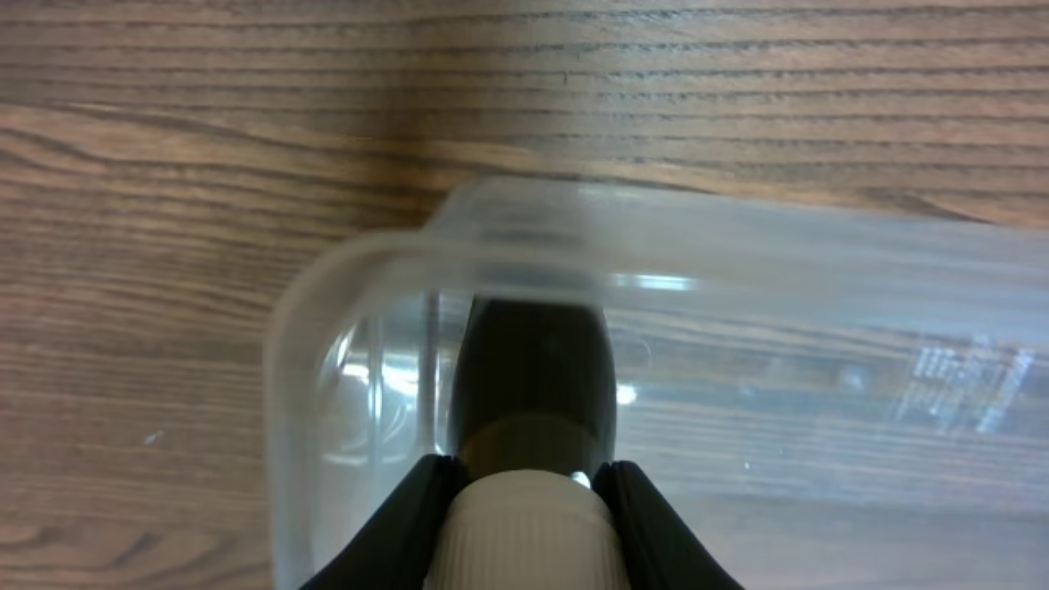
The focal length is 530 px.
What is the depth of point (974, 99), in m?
0.152
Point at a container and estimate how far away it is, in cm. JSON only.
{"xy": [787, 312], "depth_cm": 17.8}
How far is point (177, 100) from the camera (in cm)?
14.8
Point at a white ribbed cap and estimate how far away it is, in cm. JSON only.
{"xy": [528, 517], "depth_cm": 7.1}
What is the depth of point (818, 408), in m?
0.194
